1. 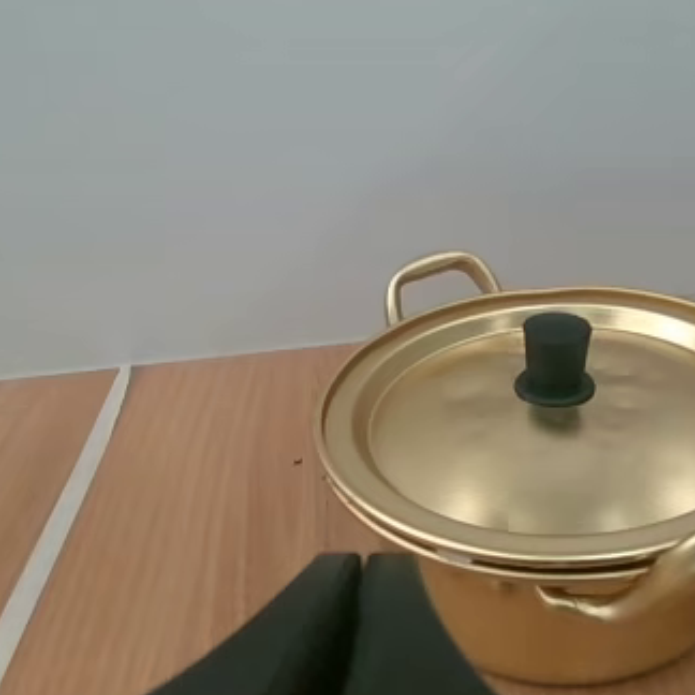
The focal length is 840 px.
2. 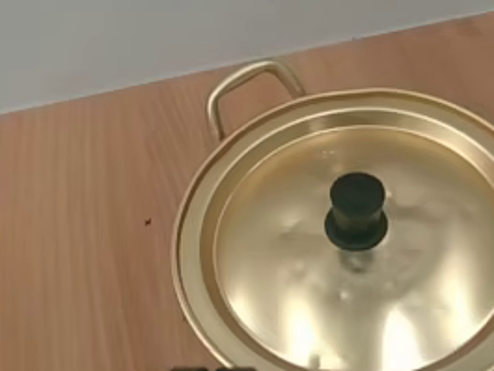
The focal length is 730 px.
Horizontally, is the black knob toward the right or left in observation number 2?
right
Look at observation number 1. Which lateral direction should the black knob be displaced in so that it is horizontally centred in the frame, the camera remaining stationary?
left
